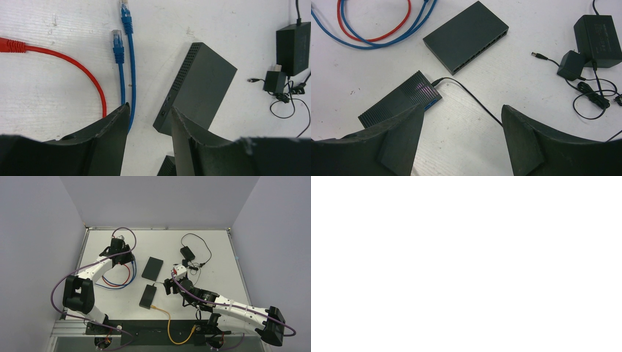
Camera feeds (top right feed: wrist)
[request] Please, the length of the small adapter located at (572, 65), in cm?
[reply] 5.5 cm
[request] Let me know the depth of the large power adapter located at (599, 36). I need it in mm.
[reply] 312 mm
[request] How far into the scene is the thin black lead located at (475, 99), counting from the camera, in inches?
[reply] 12.4 in
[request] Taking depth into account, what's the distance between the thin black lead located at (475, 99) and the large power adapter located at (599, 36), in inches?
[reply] 10.8 in
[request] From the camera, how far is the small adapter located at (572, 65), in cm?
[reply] 30.4 cm
